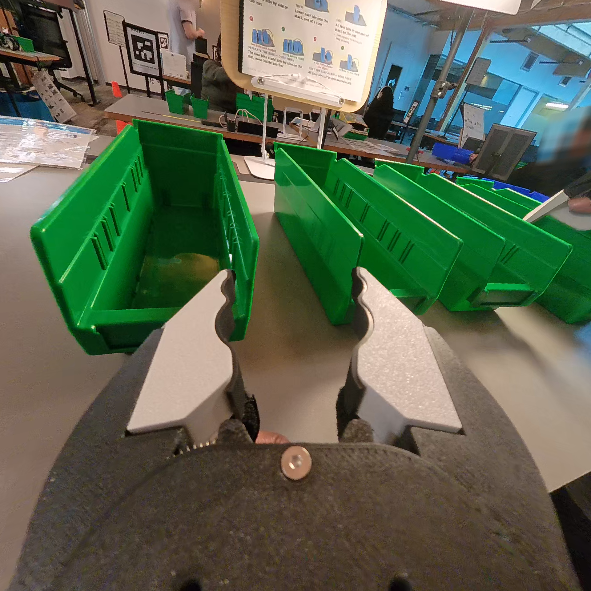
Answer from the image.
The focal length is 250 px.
**Question:** Find the difference in distance from the camera, the instruction board at (x=307, y=48) versus the spot at (x=59, y=223).
**Answer:** 39.2 cm farther.

**Question:** which one closer to camera, the grey table at (x=48, y=367) or the spot at (x=206, y=31)?
**Answer:** That's the grey table at (x=48, y=367).

**Question:** Which is closer to where the photo was taken from, the spot at (x=474, y=248) or the spot at (x=170, y=353)?
**Answer:** Closer: the spot at (x=170, y=353)

**Question:** Estimate how far from the lens the spot at (x=397, y=163) is.
**Answer:** About 43.8 cm from the camera.

